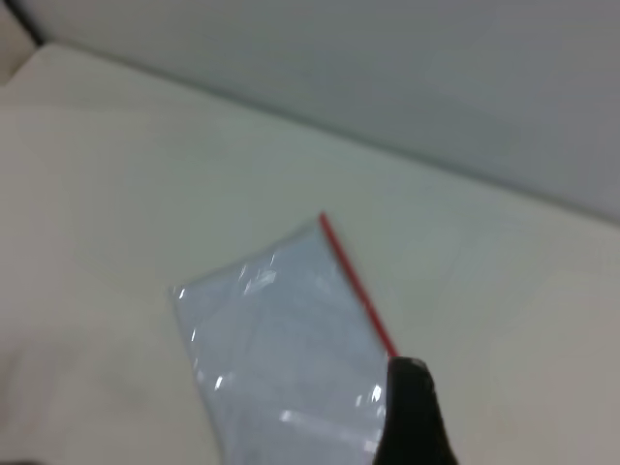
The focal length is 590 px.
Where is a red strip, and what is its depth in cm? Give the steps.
Position in the image: (358, 288)
Edge pixels: (320, 215), (394, 356)
Size in pixels = sqrt((394 - 320)^2 + (356 - 215)^2) = 159 px
True size ≈ 21.1 cm
Distance = focal length * true size / size in pixels = 590 * 21.1 / 159 = 78.3 cm
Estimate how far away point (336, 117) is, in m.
0.821
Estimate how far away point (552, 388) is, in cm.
65.2
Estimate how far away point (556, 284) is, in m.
0.706
